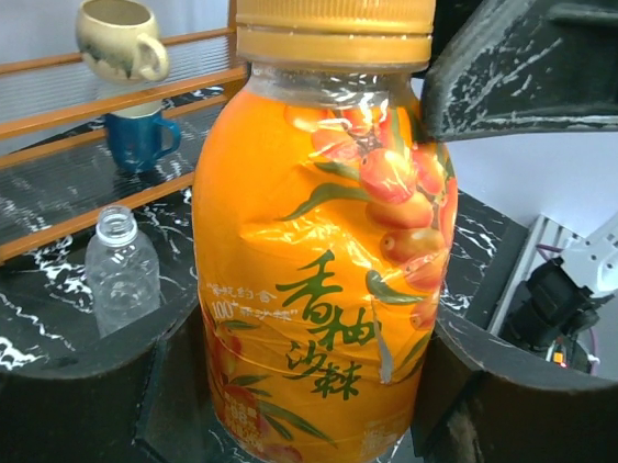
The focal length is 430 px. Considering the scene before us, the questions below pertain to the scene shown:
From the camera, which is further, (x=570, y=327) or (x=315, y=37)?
(x=570, y=327)

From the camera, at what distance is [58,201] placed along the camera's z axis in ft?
2.049

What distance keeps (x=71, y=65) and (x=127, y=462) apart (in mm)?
667

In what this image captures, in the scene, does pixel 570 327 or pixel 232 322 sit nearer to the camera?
pixel 232 322

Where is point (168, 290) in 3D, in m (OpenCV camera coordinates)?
(-0.183, 0.076, 0.560)

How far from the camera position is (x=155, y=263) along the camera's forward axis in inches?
16.31

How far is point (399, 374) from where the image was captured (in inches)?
3.86

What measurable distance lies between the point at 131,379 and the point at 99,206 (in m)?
0.625

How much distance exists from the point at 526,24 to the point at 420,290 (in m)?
0.055

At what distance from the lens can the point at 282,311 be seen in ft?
0.284

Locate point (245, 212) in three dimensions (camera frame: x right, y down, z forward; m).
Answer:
(-0.012, -0.004, 0.083)

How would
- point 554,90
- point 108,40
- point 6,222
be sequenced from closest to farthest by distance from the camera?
point 554,90, point 108,40, point 6,222

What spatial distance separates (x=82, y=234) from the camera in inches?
23.44

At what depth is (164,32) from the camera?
784 millimetres

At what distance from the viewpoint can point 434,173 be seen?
84mm

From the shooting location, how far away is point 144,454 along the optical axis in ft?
0.262

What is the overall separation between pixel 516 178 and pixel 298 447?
2.762 ft

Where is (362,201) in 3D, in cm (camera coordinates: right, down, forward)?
(1.0, -0.6, 7.9)

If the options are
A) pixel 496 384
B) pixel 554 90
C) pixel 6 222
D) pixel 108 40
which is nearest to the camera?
pixel 496 384

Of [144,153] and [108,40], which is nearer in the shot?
[108,40]

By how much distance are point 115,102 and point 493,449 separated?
23.29 inches

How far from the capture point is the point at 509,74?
0.268 ft

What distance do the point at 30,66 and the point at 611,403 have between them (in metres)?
0.713
